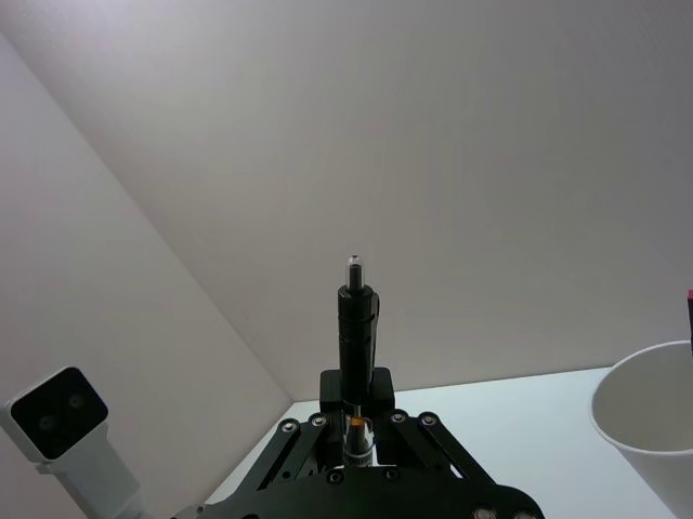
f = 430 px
How far off is the point at (x=521, y=210) from whoever took this picture? A rough figure will do.
Answer:
The distance from the camera to the point at (x=521, y=210) is 41 cm.
Which has more distance from the camera: the point at (x=443, y=346) or the point at (x=562, y=358)?
Answer:
In terms of distance to the camera, between the point at (x=562, y=358) and the point at (x=443, y=346) the larger belongs to the point at (x=443, y=346).
Relative to the camera, is the point at (x=605, y=71) nearer than the point at (x=437, y=117)?
Answer:
Yes.
Nearer to camera: the point at (x=250, y=360), or the point at (x=352, y=433)?
Answer:
In this photo, of the point at (x=250, y=360) and the point at (x=352, y=433), the one closer to the camera is the point at (x=352, y=433).
I'm wondering how far the point at (x=352, y=433) is from the point at (x=605, y=71). A rough figure will do.
Answer:
From the point at (x=605, y=71) to the point at (x=352, y=433) it is 32 cm.
In three-dimensional space, how far apart are the point at (x=521, y=210) and the point at (x=250, y=360)? A rough figure will do.
Answer:
Measured in 3D, the distance from the point at (x=521, y=210) to the point at (x=250, y=360) is 57 cm.
